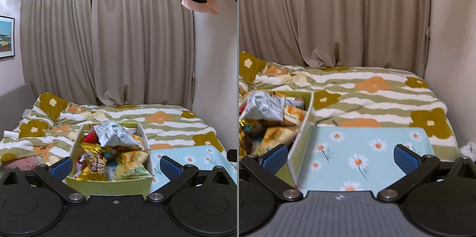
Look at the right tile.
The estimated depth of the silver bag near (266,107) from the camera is 0.351 m.
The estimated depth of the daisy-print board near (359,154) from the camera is 0.502 m.
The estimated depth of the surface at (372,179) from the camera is 0.434 m.
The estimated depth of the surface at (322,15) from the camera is 1.216 m.
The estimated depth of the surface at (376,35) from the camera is 1.419 m.
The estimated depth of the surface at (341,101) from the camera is 1.022 m.
